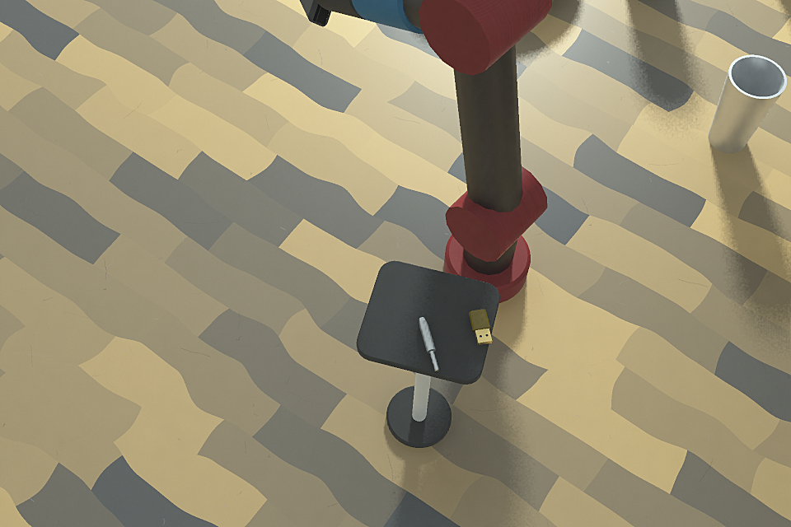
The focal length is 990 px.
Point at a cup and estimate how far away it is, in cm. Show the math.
Pixel: (742, 106)
Endpoints: (711, 143), (769, 59)
Apparent span = sqrt((769 - 711)^2 + (143 - 59)^2) = 102 px
Real span ≈ 12.0 cm
Depth = focal length * real span / apparent span = 990 * 12.0 / 102 = 116.5 cm
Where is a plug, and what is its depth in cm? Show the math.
Pixel: (480, 326)
Endpoints: (476, 310), (485, 343)
Apparent span = sqrt((485 - 476)^2 + (343 - 310)^2) = 34 px
Real span ≈ 3.0 cm
Depth = focal length * real span / apparent span = 990 * 3.0 / 34 = 87.4 cm
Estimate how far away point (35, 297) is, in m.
1.089
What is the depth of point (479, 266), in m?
1.064
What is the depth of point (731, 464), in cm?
100.6
